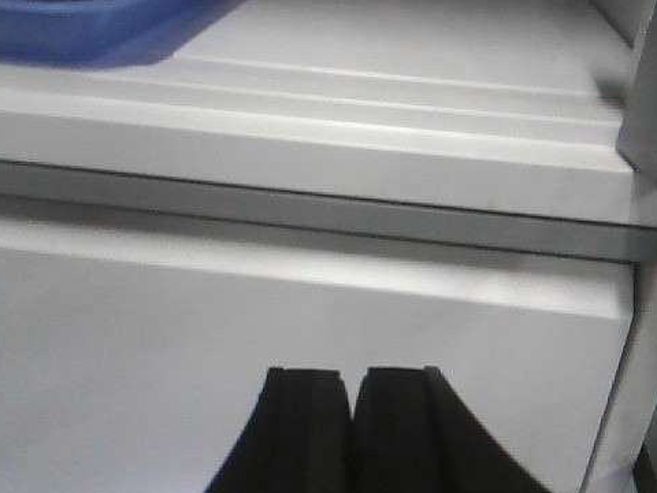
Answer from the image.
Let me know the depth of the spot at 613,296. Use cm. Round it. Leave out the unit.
29
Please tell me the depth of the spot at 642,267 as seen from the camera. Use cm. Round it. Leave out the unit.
28
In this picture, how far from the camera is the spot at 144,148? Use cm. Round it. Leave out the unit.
27
